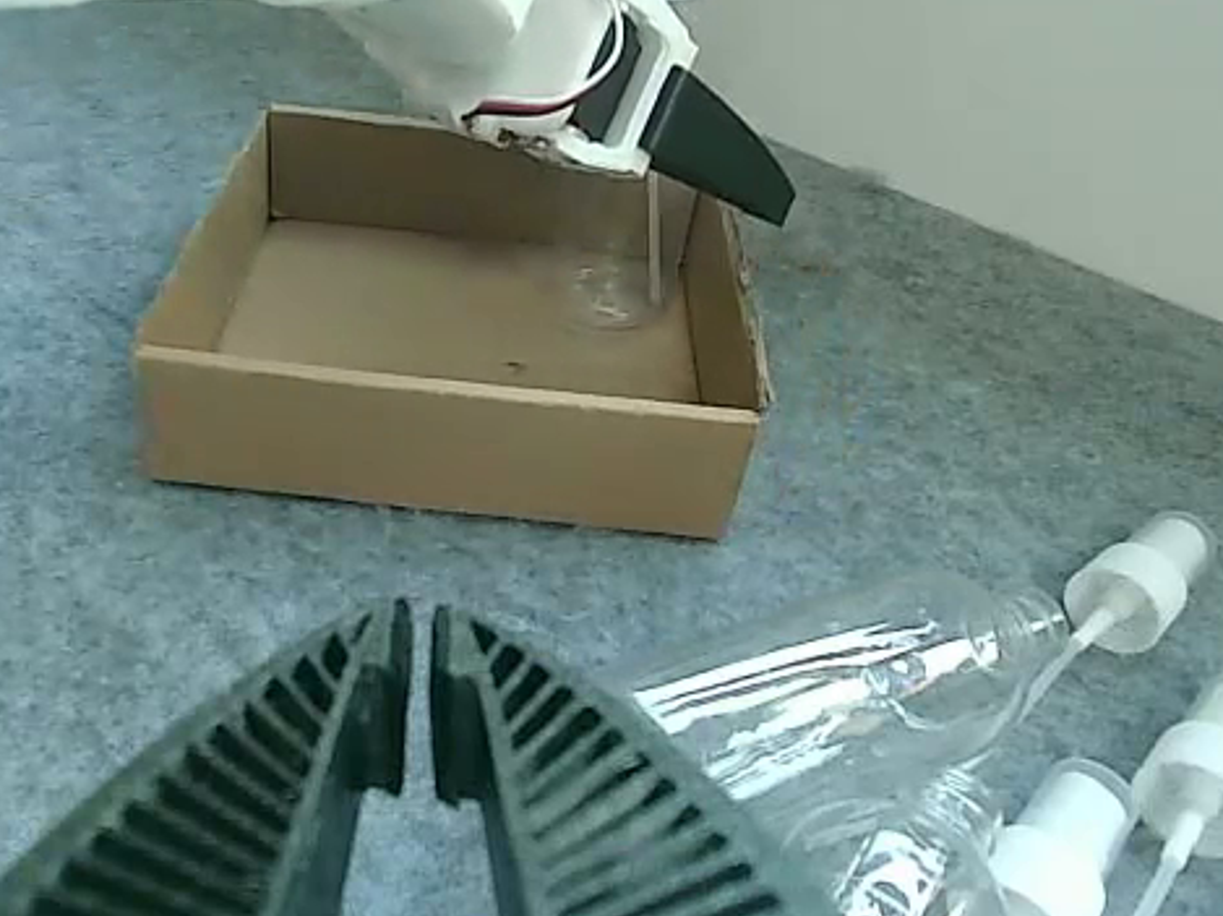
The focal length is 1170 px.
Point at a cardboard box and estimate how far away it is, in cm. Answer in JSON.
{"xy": [366, 335], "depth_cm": 36.4}
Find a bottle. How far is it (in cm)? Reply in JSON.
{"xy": [874, 687], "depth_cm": 27.0}
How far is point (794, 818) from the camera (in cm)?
24.1
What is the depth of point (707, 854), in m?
0.09
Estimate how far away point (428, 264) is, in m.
0.40
